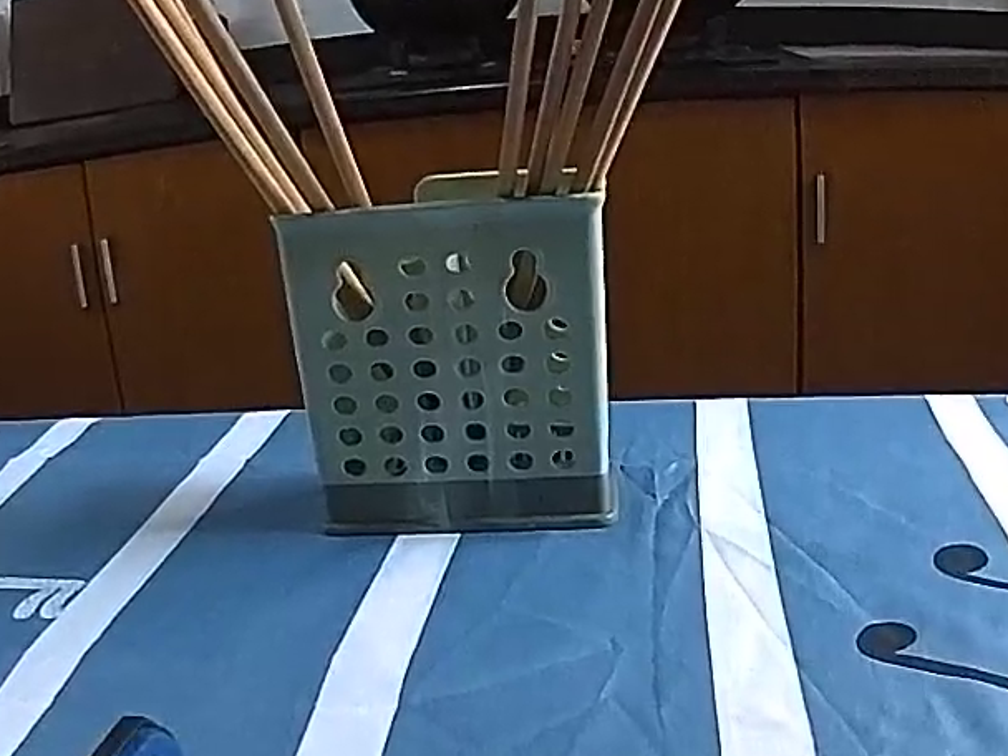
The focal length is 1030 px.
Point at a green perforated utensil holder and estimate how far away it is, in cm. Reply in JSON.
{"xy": [453, 377], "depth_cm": 42.5}
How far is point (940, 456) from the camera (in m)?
0.506
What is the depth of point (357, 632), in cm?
37.6
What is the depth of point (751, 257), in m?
1.608
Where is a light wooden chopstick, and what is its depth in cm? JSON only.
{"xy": [657, 17], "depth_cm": 35.1}
